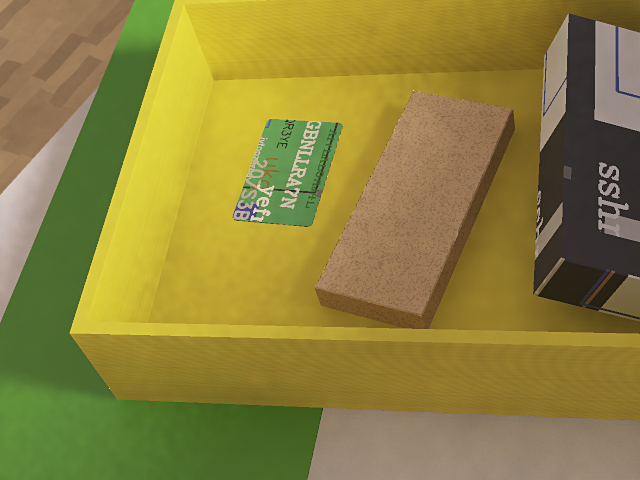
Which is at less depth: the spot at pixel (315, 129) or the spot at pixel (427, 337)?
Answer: The spot at pixel (427, 337).
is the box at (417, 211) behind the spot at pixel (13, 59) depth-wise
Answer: Nope.
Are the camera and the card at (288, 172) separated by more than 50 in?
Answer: Nope.
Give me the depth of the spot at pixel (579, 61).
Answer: 25.5 in.
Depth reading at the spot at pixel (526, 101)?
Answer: 28.7 in.
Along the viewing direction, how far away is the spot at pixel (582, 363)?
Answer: 21.7 in.
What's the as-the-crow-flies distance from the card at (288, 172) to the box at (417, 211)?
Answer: 4.1 in.
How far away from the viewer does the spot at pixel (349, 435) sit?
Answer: 24.4 in.
